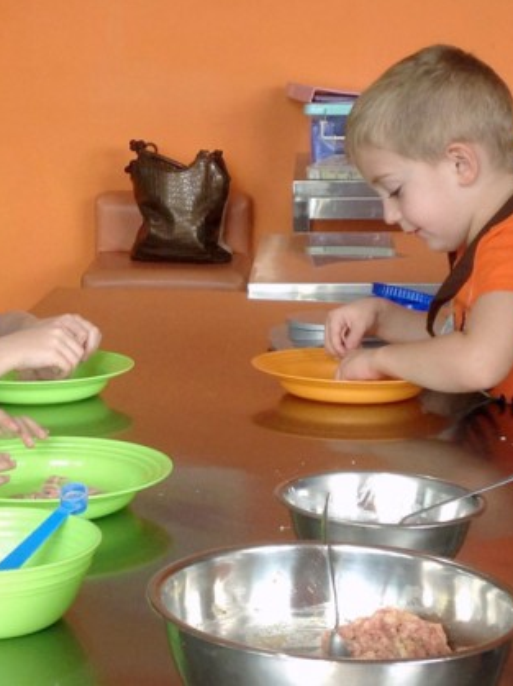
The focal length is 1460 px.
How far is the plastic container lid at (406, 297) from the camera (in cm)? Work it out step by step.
Endpoints: (371, 288), (431, 304)
True size ≈ 9.6 cm
Apparent size = √((431 - 371)² + (304 - 288)²) = 62 px
Distance from the camera = focal length × true size / apparent size = 1460 × 9.6 / 62 = 226.1 cm
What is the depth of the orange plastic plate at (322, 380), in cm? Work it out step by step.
Endpoints: (251, 360), (421, 390)
True size ≈ 20.9 cm
Apparent size = √((421 - 251)² + (390 - 360)²) = 173 px
Distance from the camera = focal length × true size / apparent size = 1460 × 20.9 / 173 = 176.4 cm
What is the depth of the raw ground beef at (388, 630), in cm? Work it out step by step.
Endpoints: (337, 634), (447, 634)
True size ≈ 6.6 cm
Apparent size = 447 - 337 = 110 px
Distance from the camera = focal length × true size / apparent size = 1460 × 6.6 / 110 = 87.6 cm
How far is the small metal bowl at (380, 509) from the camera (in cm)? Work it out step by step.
Endpoints: (276, 492), (478, 516)
True size ≈ 16.7 cm
Apparent size = √((478 - 276)² + (516 - 492)²) = 203 px
Distance from the camera = focal length × true size / apparent size = 1460 × 16.7 / 203 = 120.1 cm
